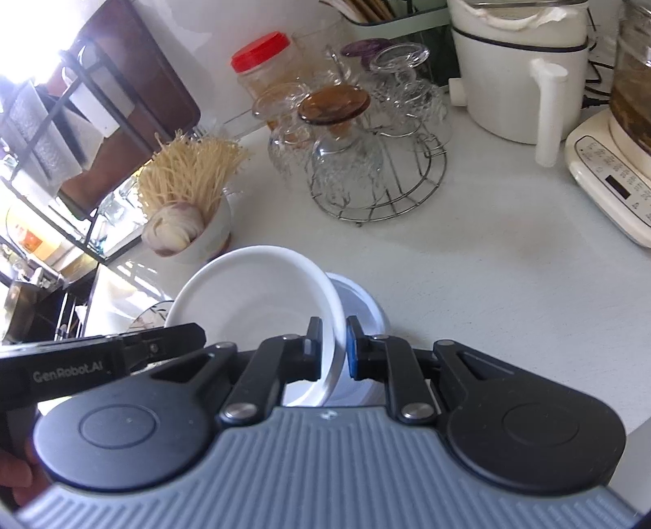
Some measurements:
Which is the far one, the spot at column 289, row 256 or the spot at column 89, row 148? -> the spot at column 89, row 148
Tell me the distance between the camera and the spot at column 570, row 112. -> I'd estimate 22.8 centimeters.
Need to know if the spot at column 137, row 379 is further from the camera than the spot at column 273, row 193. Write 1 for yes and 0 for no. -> 0
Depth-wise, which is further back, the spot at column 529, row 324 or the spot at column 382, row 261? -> Probably the spot at column 382, row 261.
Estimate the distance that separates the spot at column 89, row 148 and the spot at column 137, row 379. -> ~47.7 centimeters
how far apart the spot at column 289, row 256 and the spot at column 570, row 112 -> Somewhere around 34.1 centimeters.
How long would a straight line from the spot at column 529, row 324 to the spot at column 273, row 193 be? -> It's about 34.6 centimeters.
